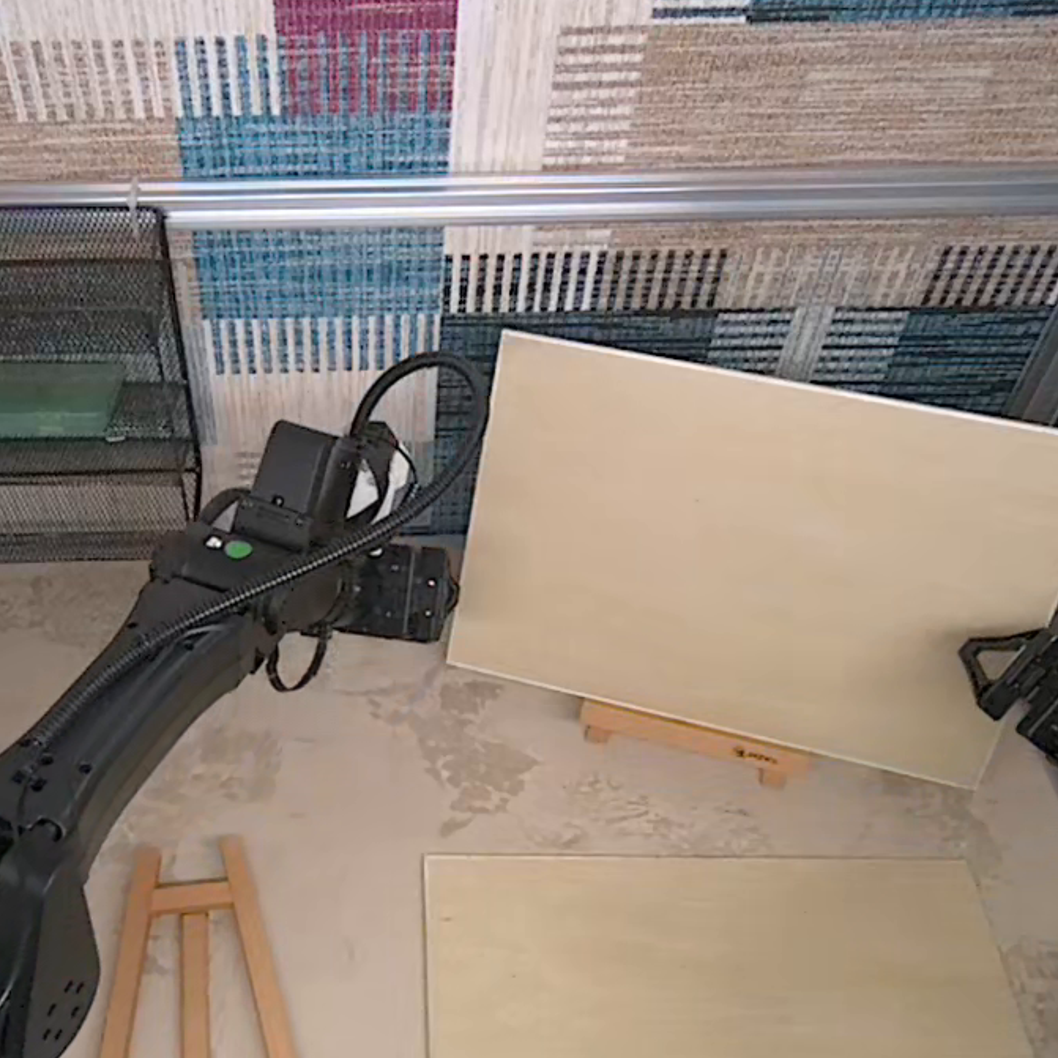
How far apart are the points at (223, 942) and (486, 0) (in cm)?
73.0
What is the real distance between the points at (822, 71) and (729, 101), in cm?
6.8
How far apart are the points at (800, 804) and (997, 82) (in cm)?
58.8
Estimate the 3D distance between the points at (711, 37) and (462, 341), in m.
0.319
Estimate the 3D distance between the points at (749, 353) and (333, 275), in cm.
39.5
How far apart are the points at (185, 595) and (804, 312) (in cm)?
71.7
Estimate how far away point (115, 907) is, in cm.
96.8
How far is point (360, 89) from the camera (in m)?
0.908
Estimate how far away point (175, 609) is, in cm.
64.5
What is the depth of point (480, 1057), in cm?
88.9
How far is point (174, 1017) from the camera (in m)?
0.917
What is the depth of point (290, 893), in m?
0.990
